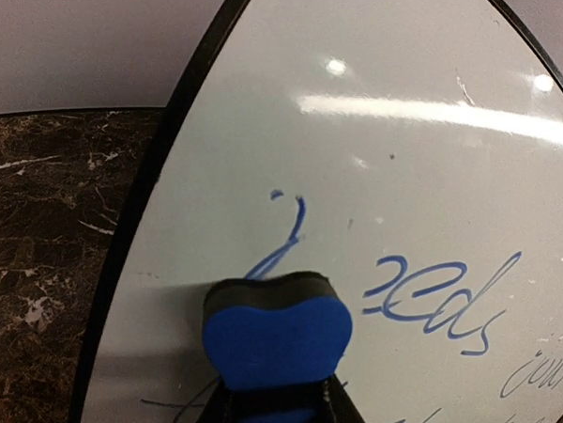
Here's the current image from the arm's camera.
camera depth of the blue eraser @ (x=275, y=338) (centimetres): 7.5
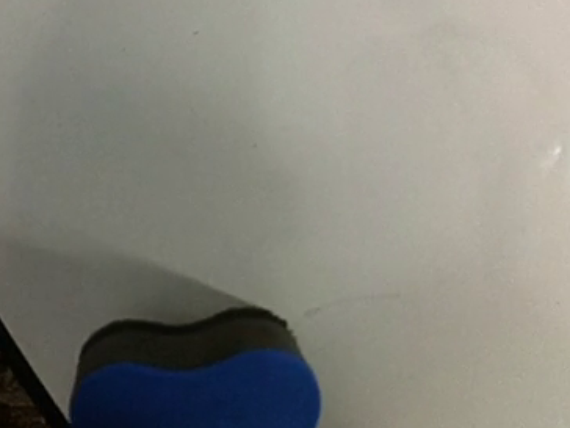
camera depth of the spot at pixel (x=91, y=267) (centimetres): 9.8
